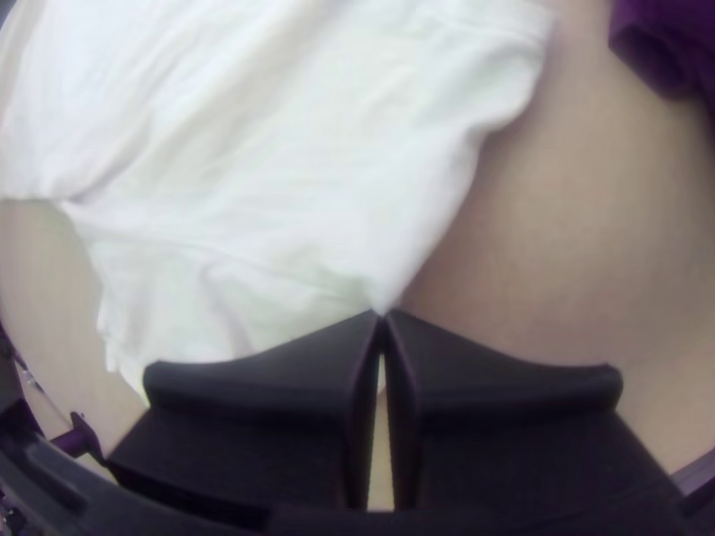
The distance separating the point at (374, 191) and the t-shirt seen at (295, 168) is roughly 38 mm.
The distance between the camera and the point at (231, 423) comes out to 41 mm.
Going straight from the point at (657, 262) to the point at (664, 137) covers 60 mm.
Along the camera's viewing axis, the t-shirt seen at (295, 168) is 145 mm out.
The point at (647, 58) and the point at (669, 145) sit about 43 mm from each other.
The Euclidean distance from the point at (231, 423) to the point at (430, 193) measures 111 mm.
